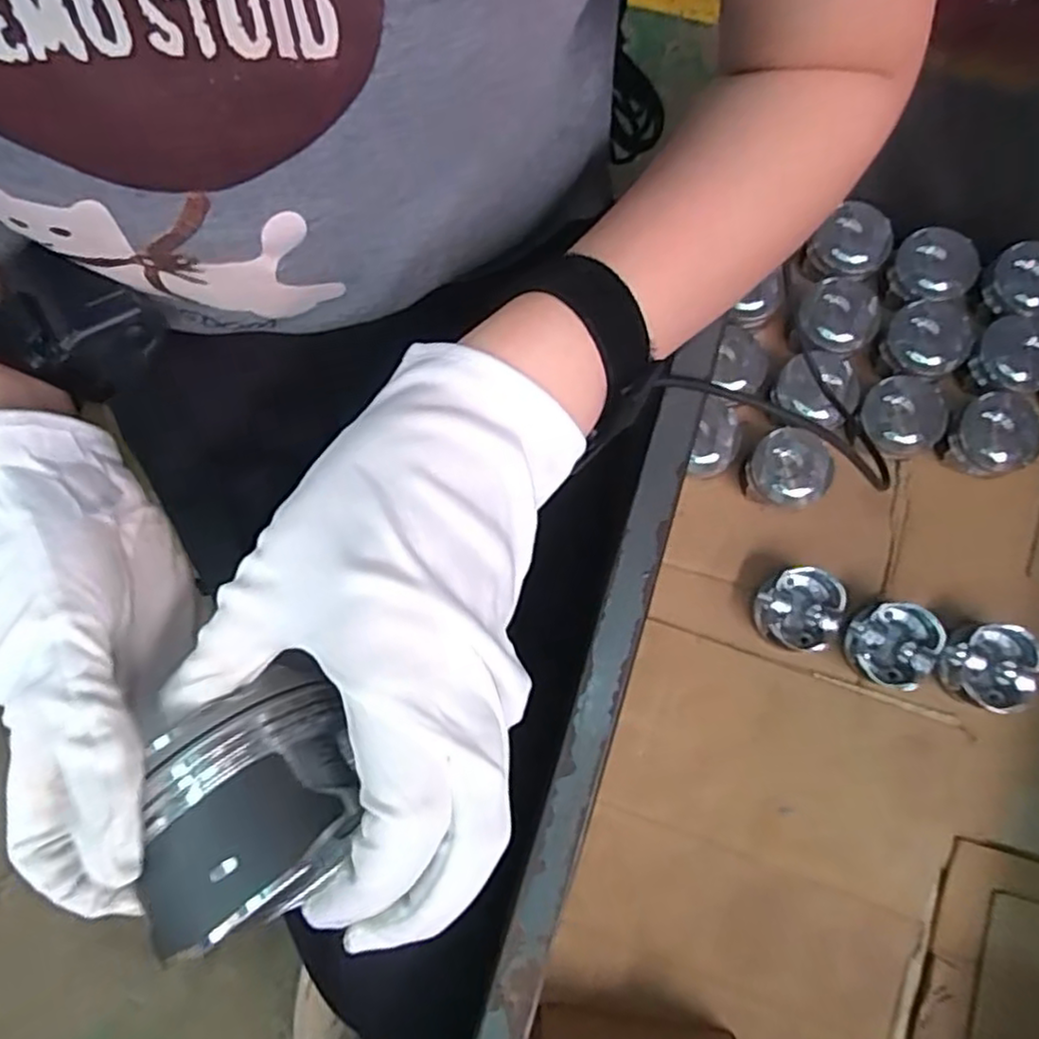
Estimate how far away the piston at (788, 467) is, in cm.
75.6
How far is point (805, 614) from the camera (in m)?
0.70
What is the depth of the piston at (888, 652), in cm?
71.4
